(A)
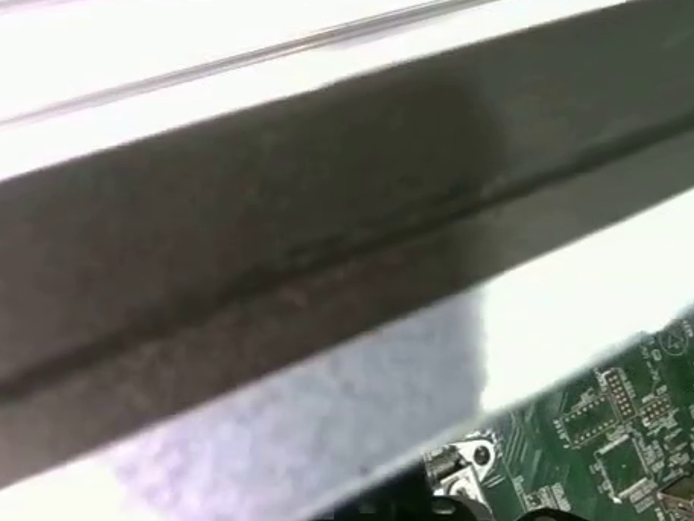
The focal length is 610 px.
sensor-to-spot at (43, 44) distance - 18.7 centimetres
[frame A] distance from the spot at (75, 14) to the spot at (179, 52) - 3.5 centimetres
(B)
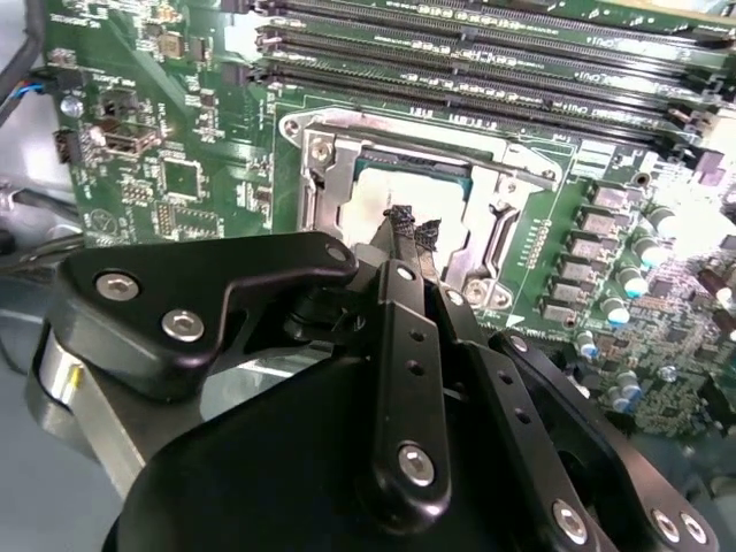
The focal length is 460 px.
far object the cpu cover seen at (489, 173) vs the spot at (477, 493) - the cpu cover seen at (489, 173)
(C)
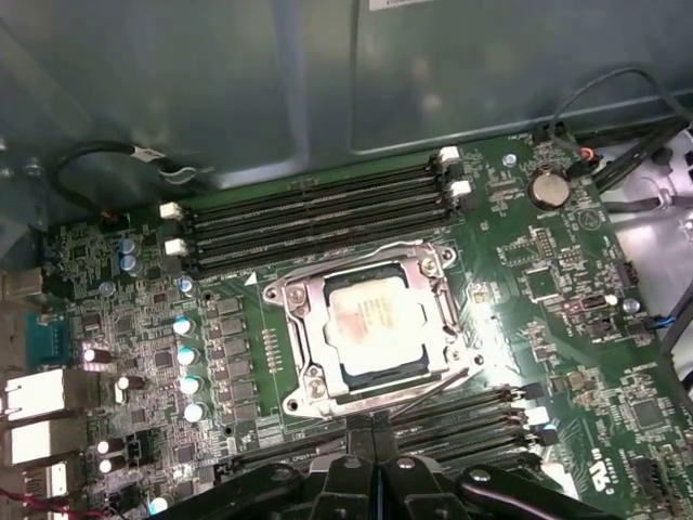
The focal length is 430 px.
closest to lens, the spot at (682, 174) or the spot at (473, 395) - the spot at (473, 395)
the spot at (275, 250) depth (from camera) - 22.4 centimetres
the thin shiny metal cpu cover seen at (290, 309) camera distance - 21.3 centimetres
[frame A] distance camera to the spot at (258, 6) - 20.6 centimetres
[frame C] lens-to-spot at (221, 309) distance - 21.2 centimetres
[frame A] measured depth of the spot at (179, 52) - 19.7 centimetres
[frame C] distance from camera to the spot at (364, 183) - 23.4 centimetres
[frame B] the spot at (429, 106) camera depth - 15.4 centimetres
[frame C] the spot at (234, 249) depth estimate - 22.4 centimetres
